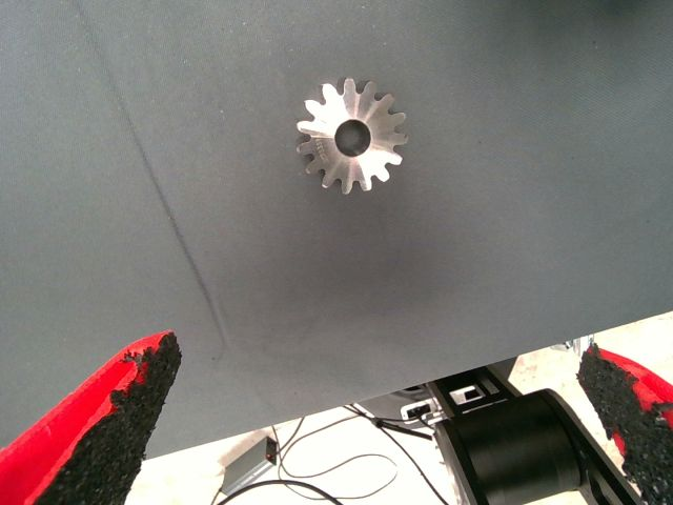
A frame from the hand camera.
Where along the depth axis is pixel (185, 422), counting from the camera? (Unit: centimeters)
roughly 27.9 cm
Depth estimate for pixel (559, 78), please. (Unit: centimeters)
roughly 22.1 cm
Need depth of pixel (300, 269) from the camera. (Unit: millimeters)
roughly 246 mm
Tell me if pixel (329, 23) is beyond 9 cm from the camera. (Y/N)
Y
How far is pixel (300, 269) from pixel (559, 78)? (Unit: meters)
roughly 0.179 m
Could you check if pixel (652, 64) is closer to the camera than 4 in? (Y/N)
N
